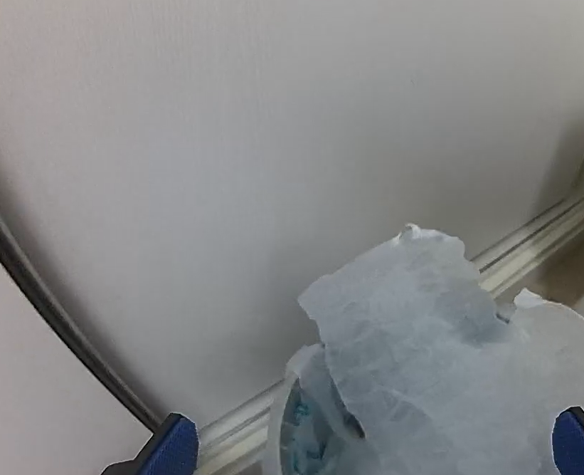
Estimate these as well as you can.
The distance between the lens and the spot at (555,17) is 36 centimeters.
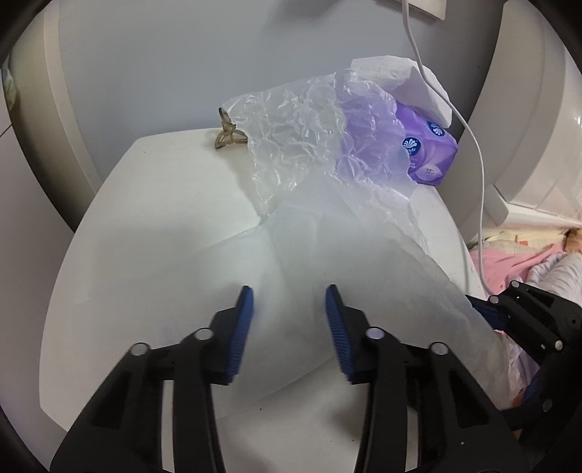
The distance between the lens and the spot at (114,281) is 12 centimeters.
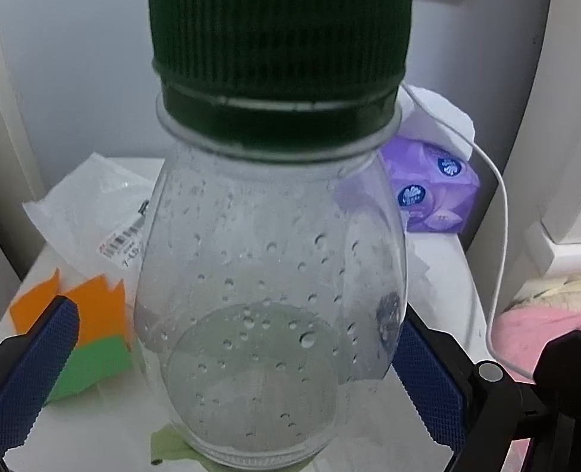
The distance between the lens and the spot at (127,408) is 20 centimeters.
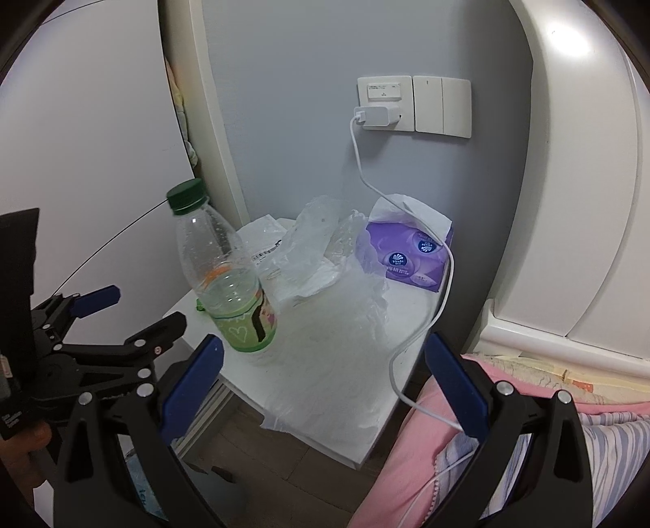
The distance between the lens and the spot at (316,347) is 31 centimeters.
